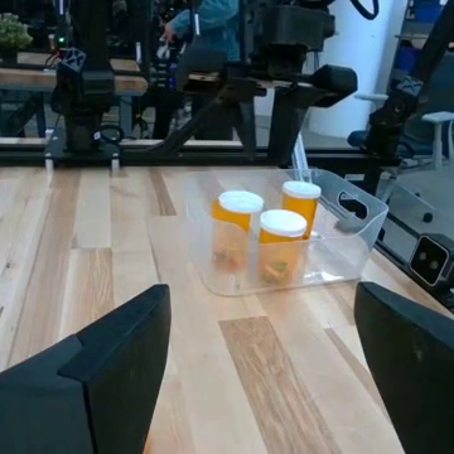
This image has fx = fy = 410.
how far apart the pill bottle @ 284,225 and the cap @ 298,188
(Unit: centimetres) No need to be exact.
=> 6 centimetres
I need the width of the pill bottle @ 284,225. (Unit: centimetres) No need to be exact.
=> 4 centimetres
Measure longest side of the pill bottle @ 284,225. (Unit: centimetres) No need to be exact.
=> 7 centimetres
